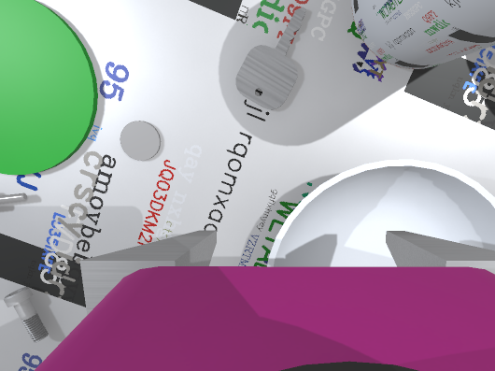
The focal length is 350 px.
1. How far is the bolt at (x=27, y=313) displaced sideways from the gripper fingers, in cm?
Left: 15.2 centimeters.
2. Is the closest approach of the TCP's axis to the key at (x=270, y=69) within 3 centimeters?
No.
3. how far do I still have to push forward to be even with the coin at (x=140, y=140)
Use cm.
Approximately 4.5 centimeters.
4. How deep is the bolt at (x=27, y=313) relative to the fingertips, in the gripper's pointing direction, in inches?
Approximately 1.4 inches.
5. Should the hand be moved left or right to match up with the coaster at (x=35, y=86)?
Left.
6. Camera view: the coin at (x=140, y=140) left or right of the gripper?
Left.
